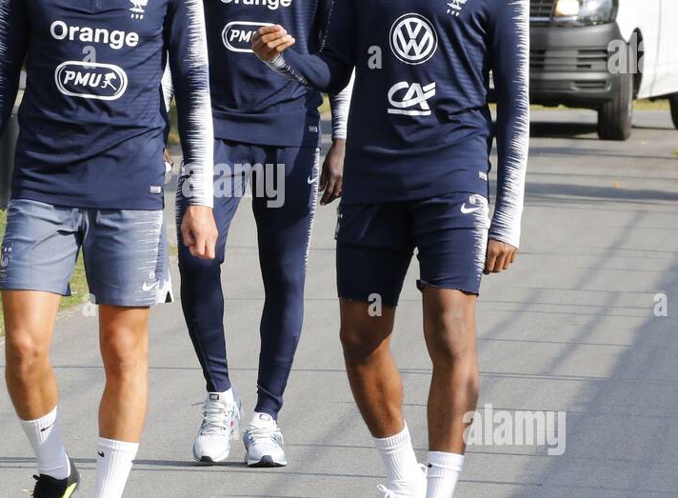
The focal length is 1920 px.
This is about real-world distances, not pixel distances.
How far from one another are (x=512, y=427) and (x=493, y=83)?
2.01m

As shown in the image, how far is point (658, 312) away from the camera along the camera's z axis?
9.80 m

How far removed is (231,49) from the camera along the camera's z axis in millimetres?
6599

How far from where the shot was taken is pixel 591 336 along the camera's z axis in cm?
916

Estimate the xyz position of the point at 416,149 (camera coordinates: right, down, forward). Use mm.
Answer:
(219, -282, 5424)

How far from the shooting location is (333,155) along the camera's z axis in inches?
264

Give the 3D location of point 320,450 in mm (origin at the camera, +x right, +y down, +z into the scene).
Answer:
(-67, 726, 6910)

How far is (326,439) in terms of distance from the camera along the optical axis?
7.09m

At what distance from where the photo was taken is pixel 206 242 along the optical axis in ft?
18.1

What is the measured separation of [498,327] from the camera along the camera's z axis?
30.9 ft

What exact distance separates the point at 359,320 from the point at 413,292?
5.00 meters

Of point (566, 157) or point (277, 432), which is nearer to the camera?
point (277, 432)

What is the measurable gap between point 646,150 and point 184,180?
501 inches

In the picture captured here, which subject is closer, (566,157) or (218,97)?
(218,97)

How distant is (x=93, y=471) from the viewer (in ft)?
21.5

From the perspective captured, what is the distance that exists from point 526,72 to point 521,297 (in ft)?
15.6

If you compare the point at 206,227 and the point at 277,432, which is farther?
the point at 277,432

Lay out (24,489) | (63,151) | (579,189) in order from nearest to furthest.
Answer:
(63,151), (24,489), (579,189)

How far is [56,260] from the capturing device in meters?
5.38

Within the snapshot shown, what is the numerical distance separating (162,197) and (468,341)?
38.6 inches

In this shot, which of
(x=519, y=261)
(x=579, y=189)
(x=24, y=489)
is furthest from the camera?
(x=579, y=189)

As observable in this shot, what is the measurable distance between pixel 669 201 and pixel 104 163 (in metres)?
9.38

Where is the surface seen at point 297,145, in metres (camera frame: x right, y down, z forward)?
(-0.14, -0.36, 6.64)
